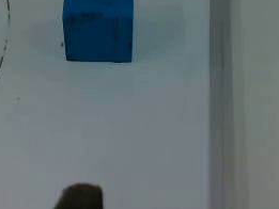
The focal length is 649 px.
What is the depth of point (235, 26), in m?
0.502
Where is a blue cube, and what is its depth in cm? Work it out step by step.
Location: (99, 15)
Edges: (63, 14), (134, 15)
Size in the image = √((134 - 63)² + (15 - 14)²) = 71 px
Physical size ≈ 4.8 cm
Distance from the camera = focal length × physical size / size in the image = 649 × 4.8 / 71 = 43.9 cm
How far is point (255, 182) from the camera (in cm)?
41.1
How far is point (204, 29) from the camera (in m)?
0.498
